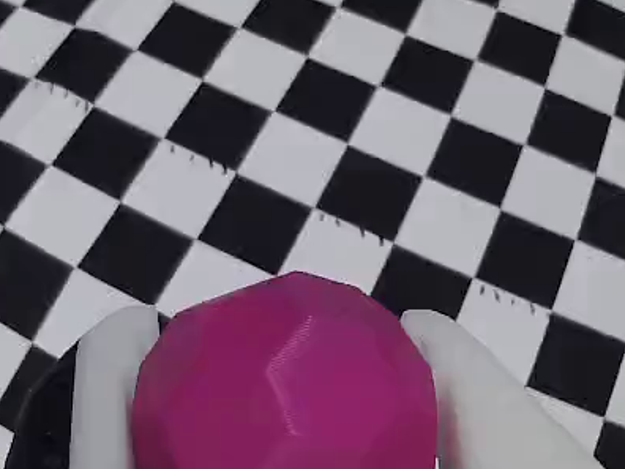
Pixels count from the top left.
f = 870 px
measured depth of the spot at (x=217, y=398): 81 mm
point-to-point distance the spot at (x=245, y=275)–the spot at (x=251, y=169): 27 mm
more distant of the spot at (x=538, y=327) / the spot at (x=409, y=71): The spot at (x=409, y=71)
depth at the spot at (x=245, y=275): 192 mm
